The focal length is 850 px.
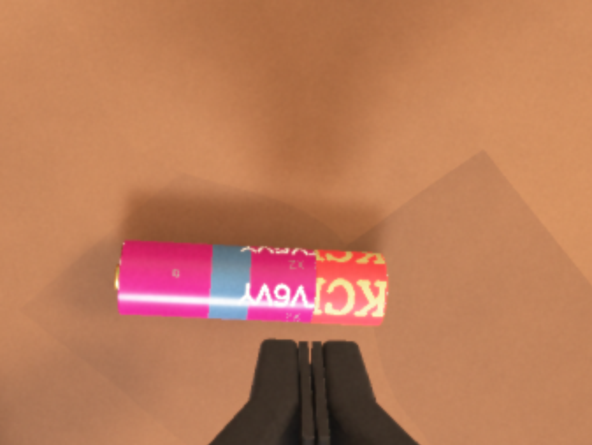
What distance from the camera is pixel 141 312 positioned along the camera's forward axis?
0.680 ft

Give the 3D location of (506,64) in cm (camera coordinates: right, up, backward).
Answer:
(5.2, 3.9, -21.0)

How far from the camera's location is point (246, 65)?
20.5 cm

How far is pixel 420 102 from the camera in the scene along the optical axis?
0.212 m

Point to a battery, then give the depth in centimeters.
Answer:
(250, 284), 20.6 centimeters

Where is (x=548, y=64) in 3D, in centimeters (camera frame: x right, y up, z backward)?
(6.3, 3.9, -21.1)

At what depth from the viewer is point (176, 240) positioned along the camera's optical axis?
0.718 ft

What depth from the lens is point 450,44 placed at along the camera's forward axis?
207 mm

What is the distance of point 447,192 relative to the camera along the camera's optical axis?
0.221 m

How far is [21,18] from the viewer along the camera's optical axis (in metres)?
0.196

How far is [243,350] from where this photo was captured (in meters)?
0.232
